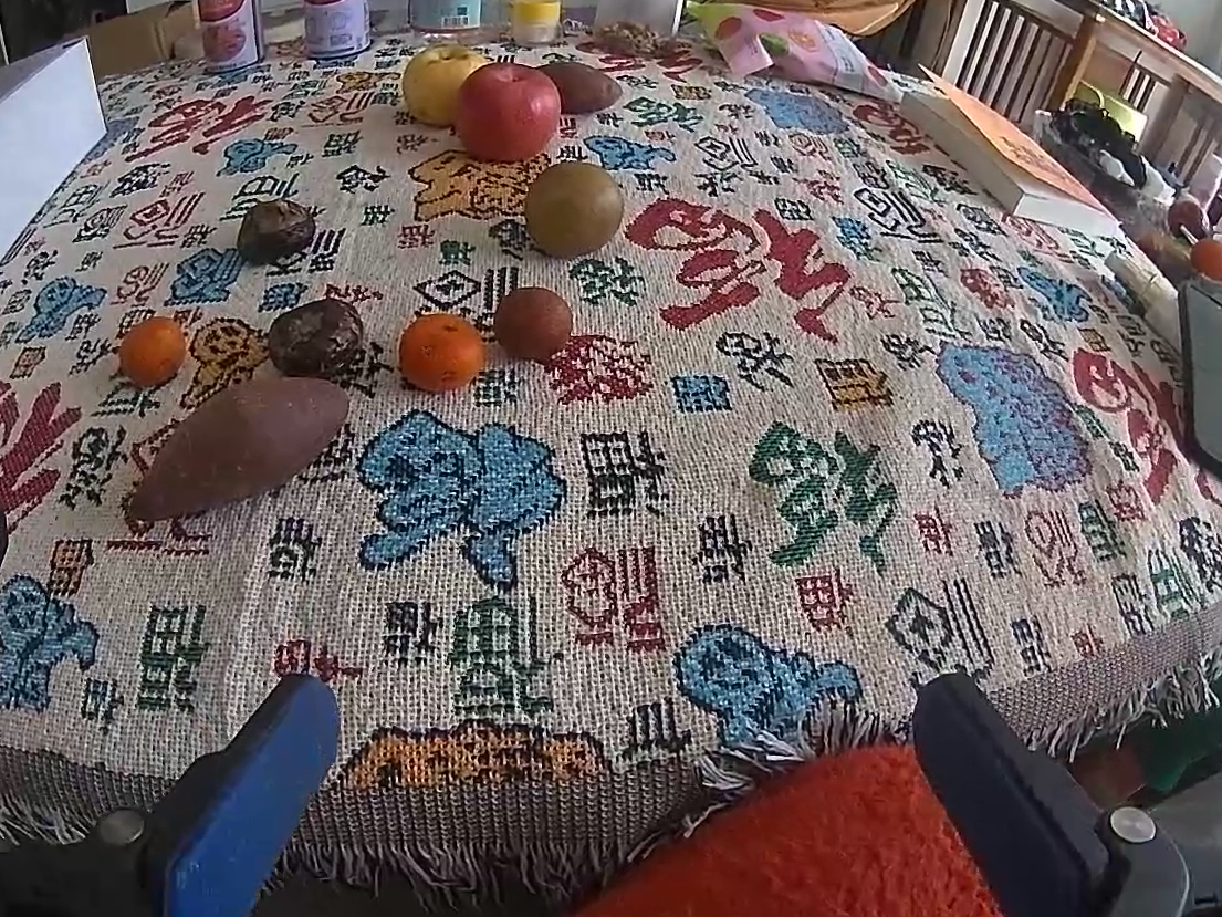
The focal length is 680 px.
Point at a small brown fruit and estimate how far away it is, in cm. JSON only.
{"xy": [534, 322], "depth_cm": 26.2}
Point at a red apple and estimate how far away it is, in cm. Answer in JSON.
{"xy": [510, 107], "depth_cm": 35.3}
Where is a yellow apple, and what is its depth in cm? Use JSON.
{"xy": [436, 73], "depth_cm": 38.2}
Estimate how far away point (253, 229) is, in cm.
29.2
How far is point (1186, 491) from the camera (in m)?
0.28
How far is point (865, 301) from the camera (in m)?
0.34
